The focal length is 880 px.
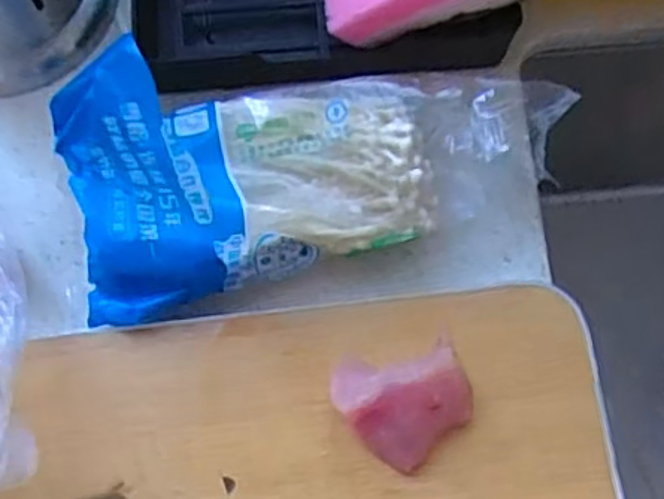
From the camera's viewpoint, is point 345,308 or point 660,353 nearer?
point 345,308

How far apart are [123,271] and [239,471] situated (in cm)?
10.1

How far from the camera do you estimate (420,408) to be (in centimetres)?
37.2

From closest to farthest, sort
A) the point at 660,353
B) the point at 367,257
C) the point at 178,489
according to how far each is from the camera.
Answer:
the point at 178,489, the point at 367,257, the point at 660,353

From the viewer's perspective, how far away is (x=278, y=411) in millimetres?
386

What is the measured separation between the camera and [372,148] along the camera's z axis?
39.9cm

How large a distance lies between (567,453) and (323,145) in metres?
0.174

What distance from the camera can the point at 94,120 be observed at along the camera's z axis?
0.376 meters

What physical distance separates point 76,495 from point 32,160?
0.168 meters

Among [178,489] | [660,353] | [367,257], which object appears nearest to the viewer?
[178,489]

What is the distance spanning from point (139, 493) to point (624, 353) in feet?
1.272

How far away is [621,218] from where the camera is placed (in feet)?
2.123

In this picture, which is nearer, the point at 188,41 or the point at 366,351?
the point at 366,351

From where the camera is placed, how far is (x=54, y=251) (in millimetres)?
423

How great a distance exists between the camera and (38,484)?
0.375 metres

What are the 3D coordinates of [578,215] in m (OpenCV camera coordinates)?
(0.180, -0.025, 0.645)

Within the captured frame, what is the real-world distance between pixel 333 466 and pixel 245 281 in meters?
0.090

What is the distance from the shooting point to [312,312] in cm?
39.5

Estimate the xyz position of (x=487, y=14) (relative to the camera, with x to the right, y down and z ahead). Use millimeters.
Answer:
(71, -108, 403)

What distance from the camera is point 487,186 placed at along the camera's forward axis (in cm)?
42.3

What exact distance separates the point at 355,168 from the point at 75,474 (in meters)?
0.183

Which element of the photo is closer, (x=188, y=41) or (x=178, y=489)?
(x=178, y=489)

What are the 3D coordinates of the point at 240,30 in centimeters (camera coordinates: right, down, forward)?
(-4.7, -11.3, 45.1)
